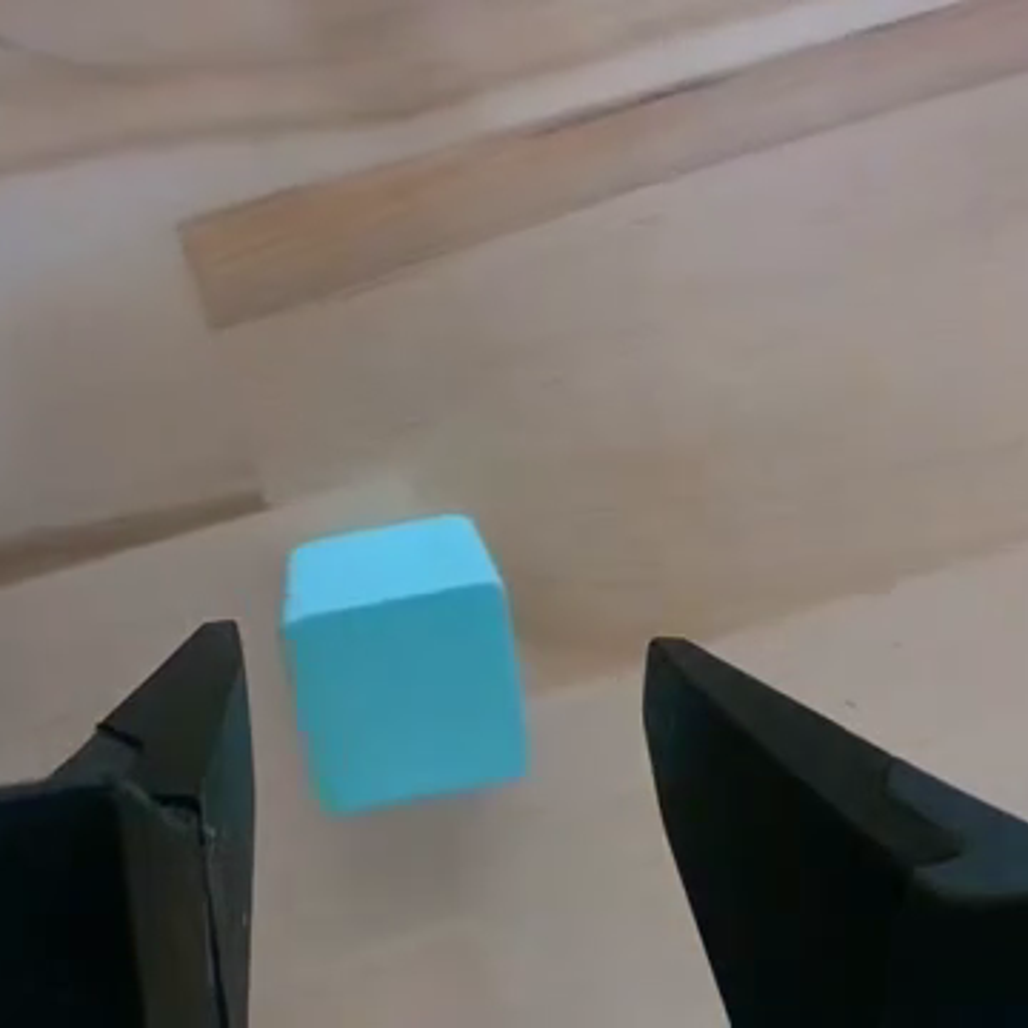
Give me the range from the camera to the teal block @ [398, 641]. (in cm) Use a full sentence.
Measured from the camera, the teal block @ [398, 641] is 11.9cm away.
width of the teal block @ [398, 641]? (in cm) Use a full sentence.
Width-wise, the teal block @ [398, 641] comes in at 2.8cm.
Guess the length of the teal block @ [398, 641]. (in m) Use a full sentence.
Tip to tip, the teal block @ [398, 641] measures about 0.041m.
